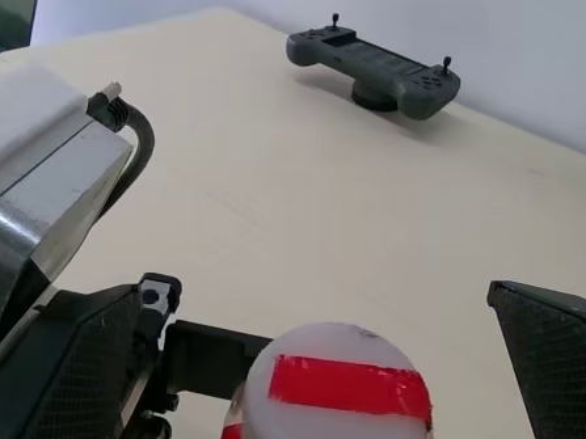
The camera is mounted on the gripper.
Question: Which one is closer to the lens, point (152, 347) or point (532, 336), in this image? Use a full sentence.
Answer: For point (152, 347) versus point (532, 336), closer to the camera is point (532, 336).

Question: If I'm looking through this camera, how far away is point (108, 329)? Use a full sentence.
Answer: Along the camera's viewing axis, point (108, 329) is 7.5 centimeters out.

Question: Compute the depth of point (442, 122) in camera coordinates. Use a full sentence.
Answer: From the look of it, point (442, 122) is 63.1 centimeters from the camera.

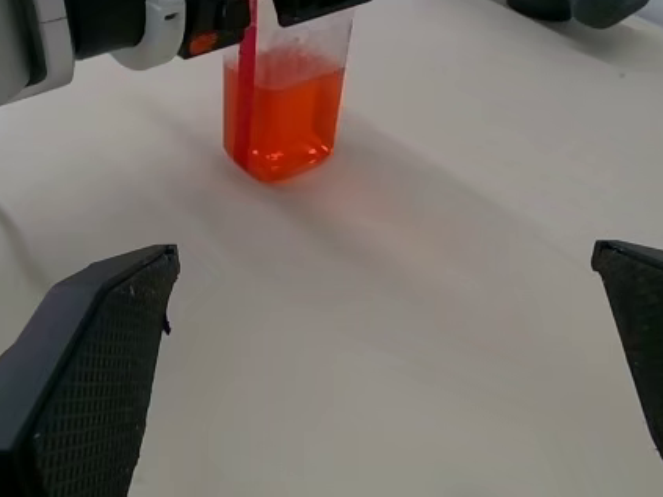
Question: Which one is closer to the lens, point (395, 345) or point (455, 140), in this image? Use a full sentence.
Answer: For point (395, 345) versus point (455, 140), closer to the camera is point (395, 345).

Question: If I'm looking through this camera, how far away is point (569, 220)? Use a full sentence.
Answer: Along the camera's viewing axis, point (569, 220) is 32.7 centimeters out.

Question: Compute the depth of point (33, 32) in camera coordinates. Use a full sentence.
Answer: From the look of it, point (33, 32) is 19.2 centimeters from the camera.

